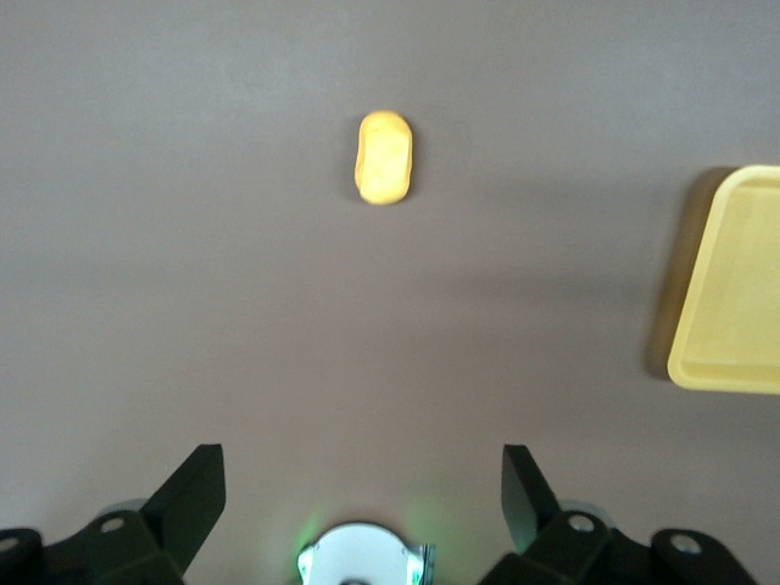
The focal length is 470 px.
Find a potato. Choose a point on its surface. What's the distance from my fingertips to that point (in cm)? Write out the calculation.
Where the fingertips would meet: pixel (364, 476), depth ≈ 16.4 cm
Potato: pixel (386, 157), depth ≈ 46.2 cm
Forward = object depth − fingertip depth = 46.2 − 16.4 = 29.8 cm
Right of the fingertips ≈ 0.4 cm
Down from the fingertips ≈ -19.9 cm
Distance = √(forward² + right² + down²) = √(29.8² + 0.4² + (-19.9)²) = 35.8 cm
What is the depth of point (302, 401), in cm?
61.6
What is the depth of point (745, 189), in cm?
50.0
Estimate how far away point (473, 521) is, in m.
0.666
